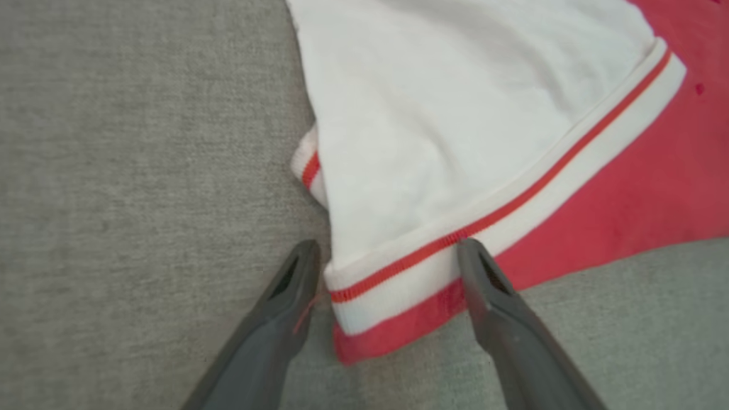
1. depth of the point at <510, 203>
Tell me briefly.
The point at <510, 203> is at a depth of 0.106 m.
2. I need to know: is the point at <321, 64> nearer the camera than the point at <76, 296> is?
No.
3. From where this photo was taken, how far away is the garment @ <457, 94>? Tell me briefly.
In camera coordinates, the garment @ <457, 94> has a depth of 0.110 m.
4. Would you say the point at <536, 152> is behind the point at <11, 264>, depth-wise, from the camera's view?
Yes.
